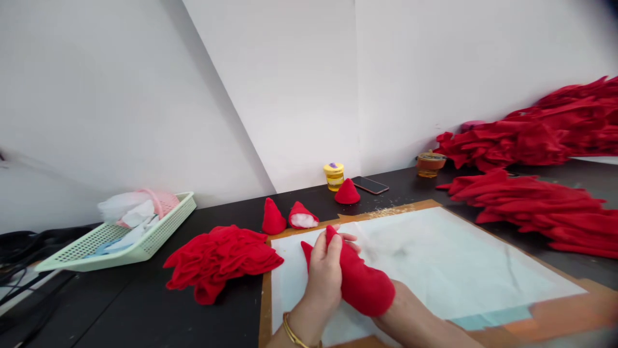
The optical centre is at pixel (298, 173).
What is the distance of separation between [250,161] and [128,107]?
0.590 meters

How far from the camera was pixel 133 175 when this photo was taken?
0.822m

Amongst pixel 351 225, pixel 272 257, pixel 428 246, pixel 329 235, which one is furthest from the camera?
pixel 351 225

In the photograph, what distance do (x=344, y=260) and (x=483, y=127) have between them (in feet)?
2.860

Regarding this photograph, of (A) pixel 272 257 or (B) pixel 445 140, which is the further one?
(B) pixel 445 140

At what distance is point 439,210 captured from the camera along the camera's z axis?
0.453 meters

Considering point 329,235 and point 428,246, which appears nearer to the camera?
point 329,235

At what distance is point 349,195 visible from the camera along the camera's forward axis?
535mm

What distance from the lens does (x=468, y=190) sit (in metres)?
0.447

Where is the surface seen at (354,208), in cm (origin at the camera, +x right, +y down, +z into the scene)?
(19.9, 16.6, 53.8)

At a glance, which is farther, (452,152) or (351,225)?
(452,152)

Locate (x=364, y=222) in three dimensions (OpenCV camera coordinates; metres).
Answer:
(0.202, 0.200, 0.465)

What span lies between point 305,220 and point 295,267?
5.95 inches

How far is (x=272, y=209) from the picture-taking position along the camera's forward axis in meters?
0.474

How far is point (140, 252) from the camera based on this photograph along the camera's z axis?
0.454 m

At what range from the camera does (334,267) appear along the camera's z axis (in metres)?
0.228

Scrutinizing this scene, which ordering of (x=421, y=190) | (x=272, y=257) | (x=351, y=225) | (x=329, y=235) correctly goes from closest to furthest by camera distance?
(x=329, y=235) < (x=272, y=257) < (x=351, y=225) < (x=421, y=190)

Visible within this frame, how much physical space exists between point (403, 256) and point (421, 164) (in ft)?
1.648

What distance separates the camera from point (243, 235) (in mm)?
428

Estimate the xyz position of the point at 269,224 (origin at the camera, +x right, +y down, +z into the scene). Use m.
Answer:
(-0.093, 0.214, 0.485)

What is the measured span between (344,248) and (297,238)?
8.18 inches

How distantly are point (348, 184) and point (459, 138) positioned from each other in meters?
0.641

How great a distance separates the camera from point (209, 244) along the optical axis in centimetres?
37.4
